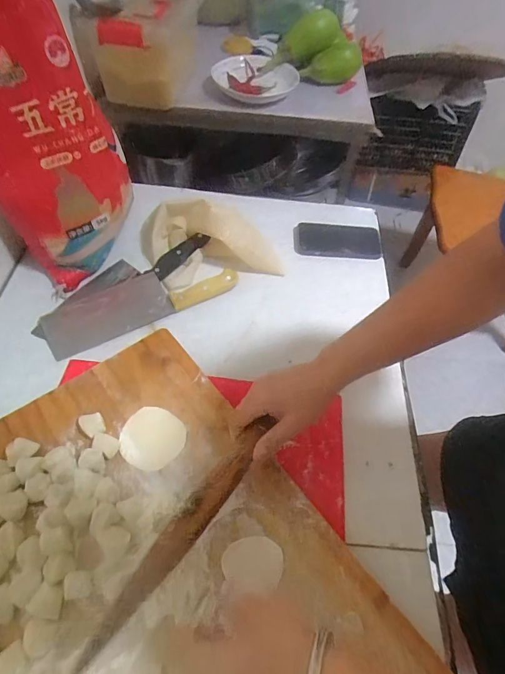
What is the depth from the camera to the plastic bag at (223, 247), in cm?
65.2
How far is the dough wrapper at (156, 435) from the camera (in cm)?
47.9
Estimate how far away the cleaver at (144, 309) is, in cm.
61.4
